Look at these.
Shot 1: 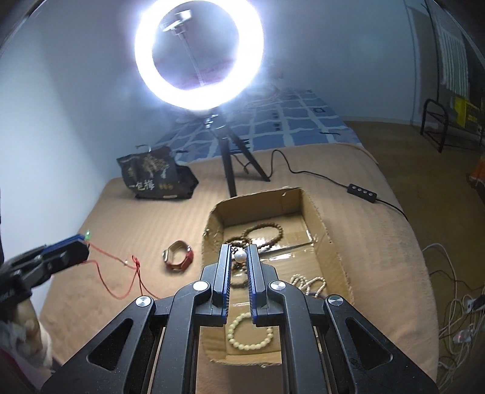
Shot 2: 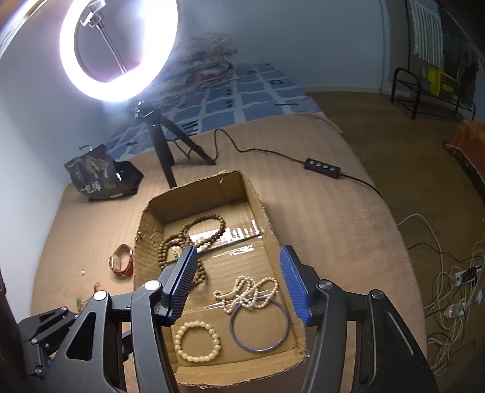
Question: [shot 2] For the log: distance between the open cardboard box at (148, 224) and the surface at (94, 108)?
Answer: 37.0 inches

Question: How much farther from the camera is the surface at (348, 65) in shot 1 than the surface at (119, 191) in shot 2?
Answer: 25.5 inches

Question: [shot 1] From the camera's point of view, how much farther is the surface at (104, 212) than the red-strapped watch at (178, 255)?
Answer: 7.7 inches

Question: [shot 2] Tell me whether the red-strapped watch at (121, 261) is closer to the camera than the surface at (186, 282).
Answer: no

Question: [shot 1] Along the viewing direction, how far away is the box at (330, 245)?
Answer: 8.8 inches

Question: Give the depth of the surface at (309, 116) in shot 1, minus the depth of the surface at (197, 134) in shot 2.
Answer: 10.1 inches

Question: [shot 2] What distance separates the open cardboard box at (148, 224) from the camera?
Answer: 10.6 inches

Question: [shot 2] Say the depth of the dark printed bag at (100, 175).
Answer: 14.6 inches

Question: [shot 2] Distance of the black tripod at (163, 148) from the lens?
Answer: 12.5 inches

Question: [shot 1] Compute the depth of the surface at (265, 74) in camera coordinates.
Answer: 33.6 inches

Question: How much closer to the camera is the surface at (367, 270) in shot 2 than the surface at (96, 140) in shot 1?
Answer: 16.2 inches

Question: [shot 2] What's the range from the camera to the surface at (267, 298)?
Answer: 7.9 inches

